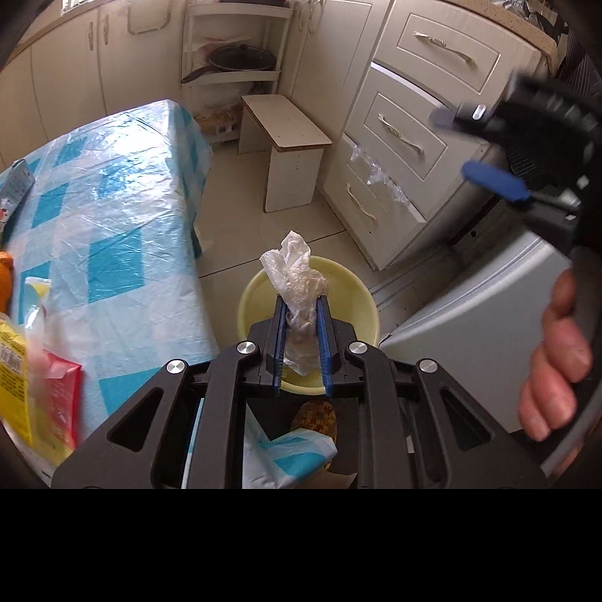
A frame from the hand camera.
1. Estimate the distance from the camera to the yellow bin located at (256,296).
Its depth is about 35.1 centimetres.
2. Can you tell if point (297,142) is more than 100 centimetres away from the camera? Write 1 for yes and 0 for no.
0
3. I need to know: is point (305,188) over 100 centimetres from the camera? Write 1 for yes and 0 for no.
0
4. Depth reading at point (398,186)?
Depth: 47.3 centimetres.
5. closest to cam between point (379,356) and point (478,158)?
The closer one is point (379,356).
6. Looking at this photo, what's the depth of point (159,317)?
Somewhere near 12.2 centimetres.
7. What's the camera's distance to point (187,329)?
12.2 centimetres, roughly.
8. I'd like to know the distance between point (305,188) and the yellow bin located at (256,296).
Approximately 46.9 centimetres.
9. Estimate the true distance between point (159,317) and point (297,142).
It's about 54.7 centimetres.
